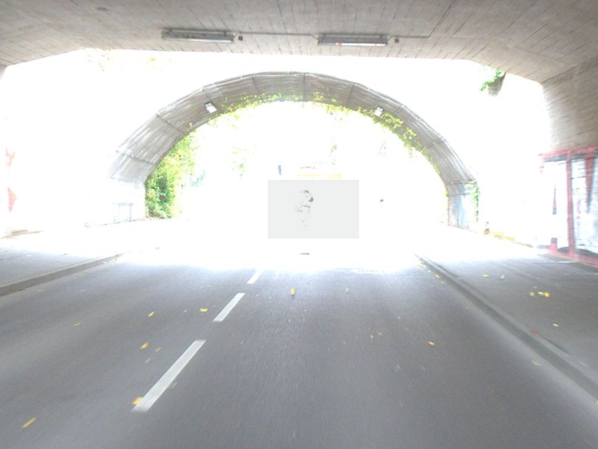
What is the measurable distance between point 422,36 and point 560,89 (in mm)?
4233

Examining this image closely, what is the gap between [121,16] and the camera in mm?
18114

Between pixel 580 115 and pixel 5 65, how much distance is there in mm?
14169

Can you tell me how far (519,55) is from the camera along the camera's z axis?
2068cm

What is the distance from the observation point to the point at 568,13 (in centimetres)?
1564

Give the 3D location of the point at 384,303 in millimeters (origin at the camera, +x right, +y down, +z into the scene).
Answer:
(1224, 1081, 12548)

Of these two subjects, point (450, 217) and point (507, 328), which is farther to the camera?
point (450, 217)

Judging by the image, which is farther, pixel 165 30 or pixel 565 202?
pixel 565 202

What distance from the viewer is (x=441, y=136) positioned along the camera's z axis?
32.5 metres

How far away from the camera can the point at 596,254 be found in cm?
1828

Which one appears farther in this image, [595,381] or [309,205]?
[309,205]

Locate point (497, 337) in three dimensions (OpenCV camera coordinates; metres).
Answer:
(2.23, 1.20, 9.80)

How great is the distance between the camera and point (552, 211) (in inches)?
865

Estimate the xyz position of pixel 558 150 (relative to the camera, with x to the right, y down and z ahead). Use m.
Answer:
(6.47, -1.76, 21.53)

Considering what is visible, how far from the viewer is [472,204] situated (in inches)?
1266

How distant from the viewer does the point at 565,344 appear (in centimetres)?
857

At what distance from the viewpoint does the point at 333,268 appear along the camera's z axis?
61.6 ft

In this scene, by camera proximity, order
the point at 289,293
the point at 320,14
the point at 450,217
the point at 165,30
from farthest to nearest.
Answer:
1. the point at 450,217
2. the point at 165,30
3. the point at 320,14
4. the point at 289,293

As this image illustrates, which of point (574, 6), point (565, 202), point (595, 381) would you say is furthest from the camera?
point (565, 202)

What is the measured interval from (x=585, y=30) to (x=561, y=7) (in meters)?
1.32

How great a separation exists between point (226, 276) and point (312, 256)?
5598mm

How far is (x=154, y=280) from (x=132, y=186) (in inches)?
887

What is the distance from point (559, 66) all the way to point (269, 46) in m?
7.03
